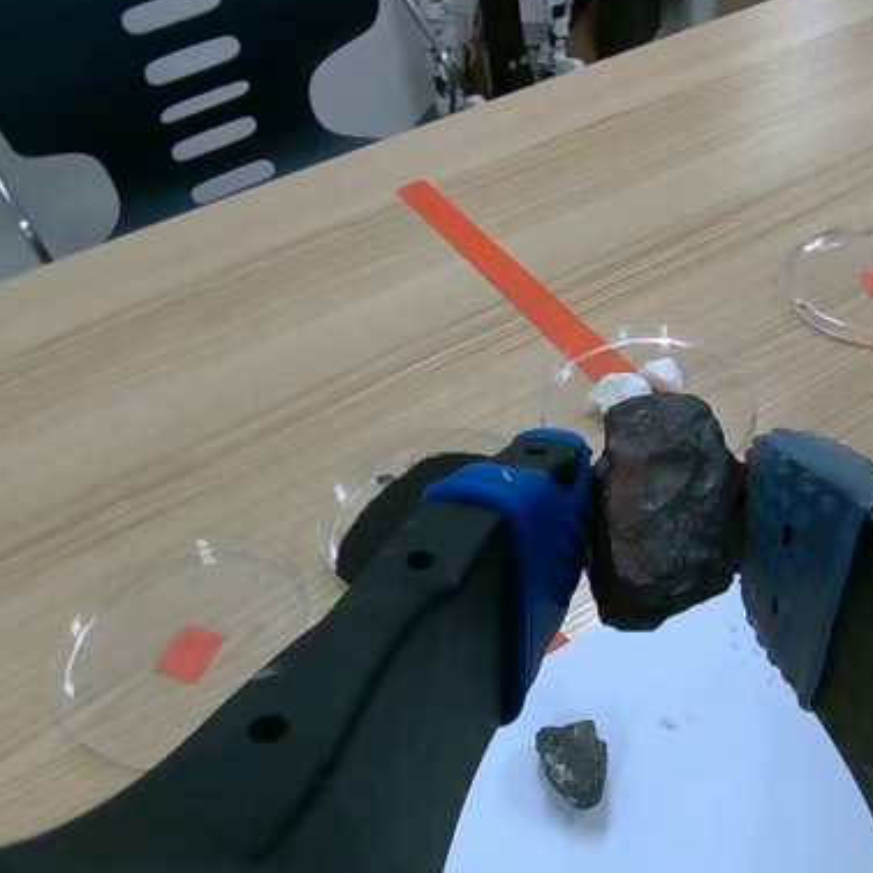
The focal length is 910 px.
Q1. In this image, is the rough brown-grey mineral at pixel x=672, y=482 narrower than 5cm?
A1. yep

Q2. How long is the rough brown-grey mineral at pixel x=672, y=482 please?
A2. Probably 3.3cm.

